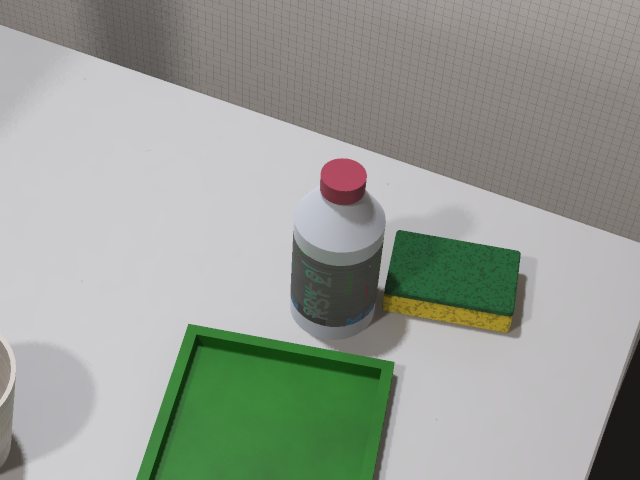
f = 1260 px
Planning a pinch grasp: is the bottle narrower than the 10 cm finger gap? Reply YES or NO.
YES
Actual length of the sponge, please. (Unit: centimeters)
around 9.2 cm
